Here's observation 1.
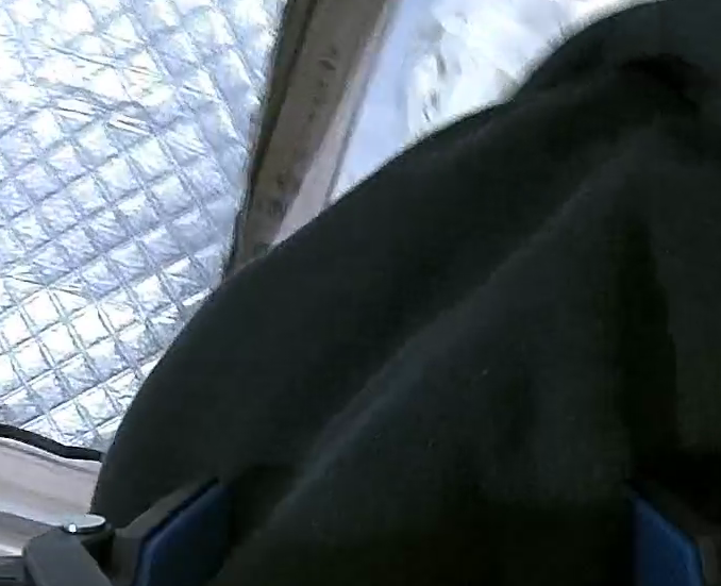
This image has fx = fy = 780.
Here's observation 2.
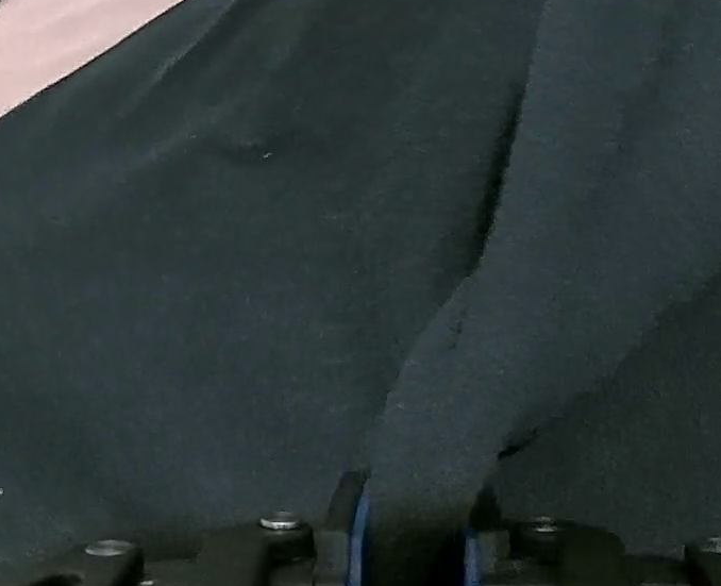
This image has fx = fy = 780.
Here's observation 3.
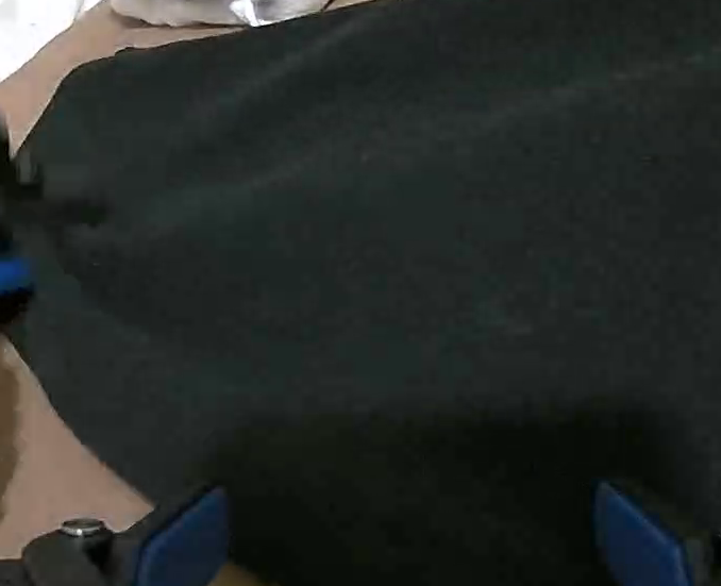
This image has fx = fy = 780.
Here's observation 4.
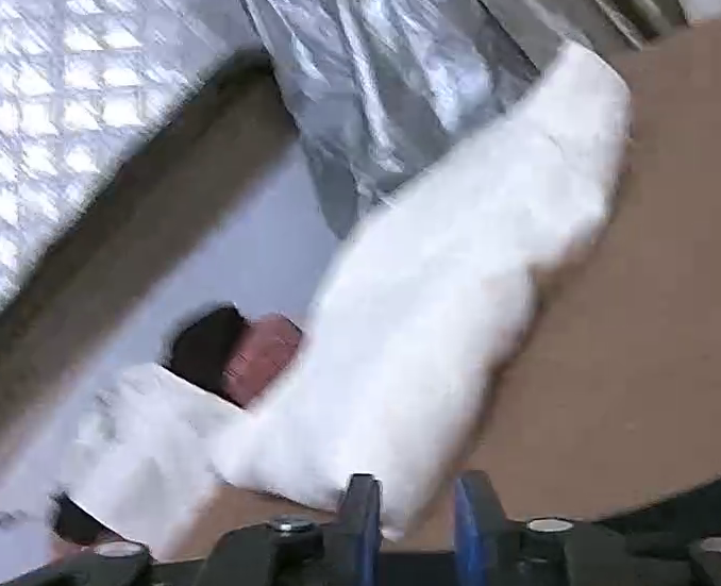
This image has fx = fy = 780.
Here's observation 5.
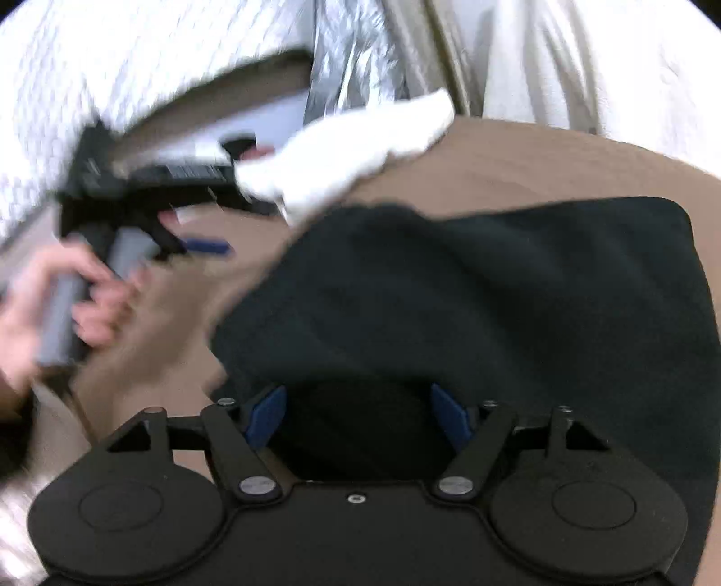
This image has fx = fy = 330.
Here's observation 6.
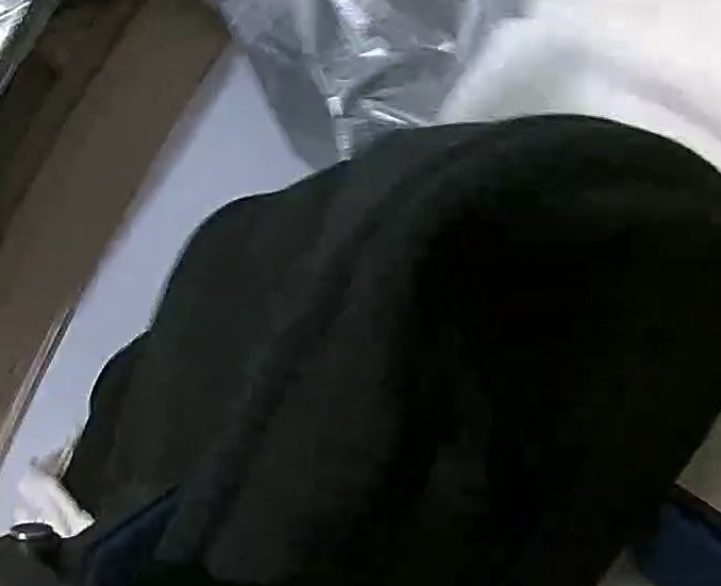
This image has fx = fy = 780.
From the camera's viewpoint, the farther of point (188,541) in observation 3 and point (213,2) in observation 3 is point (213,2) in observation 3.
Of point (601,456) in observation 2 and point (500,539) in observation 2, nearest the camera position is point (500,539) in observation 2.
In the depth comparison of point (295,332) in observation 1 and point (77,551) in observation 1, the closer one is point (77,551) in observation 1.
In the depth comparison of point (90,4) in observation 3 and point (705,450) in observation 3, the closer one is point (705,450) in observation 3.
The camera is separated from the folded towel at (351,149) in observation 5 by 0.482 m.
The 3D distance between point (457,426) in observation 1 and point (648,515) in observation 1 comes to 0.030 m.
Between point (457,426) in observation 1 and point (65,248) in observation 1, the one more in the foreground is point (457,426) in observation 1.
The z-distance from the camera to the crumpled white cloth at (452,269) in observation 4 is 0.531 m.
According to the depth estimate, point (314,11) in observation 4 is 1.229 m from the camera.
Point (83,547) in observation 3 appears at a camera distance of 0.094 m.
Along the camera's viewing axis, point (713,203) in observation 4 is 0.454 m out.
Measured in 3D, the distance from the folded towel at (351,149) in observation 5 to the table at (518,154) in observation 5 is 0.258 m.
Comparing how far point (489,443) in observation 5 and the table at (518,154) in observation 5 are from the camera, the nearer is point (489,443) in observation 5.
